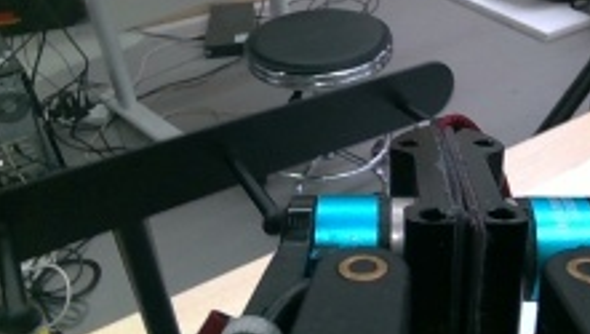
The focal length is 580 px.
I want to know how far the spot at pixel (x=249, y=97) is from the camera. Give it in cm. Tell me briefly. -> The camera is 199.0 centimetres from the spot at pixel (x=249, y=97).
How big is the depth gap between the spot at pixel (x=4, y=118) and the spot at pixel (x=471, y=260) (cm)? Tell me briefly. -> The spot at pixel (x=4, y=118) sits 140.7 centimetres further back.
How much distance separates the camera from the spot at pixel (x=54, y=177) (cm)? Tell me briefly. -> The camera is 17.1 centimetres from the spot at pixel (x=54, y=177).
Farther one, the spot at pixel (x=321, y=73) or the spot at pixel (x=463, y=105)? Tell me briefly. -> The spot at pixel (x=463, y=105) is the farther one.
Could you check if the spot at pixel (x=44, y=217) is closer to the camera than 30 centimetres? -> Yes.
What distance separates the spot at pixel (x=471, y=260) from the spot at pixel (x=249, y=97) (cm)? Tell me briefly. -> roughly 193.3 centimetres
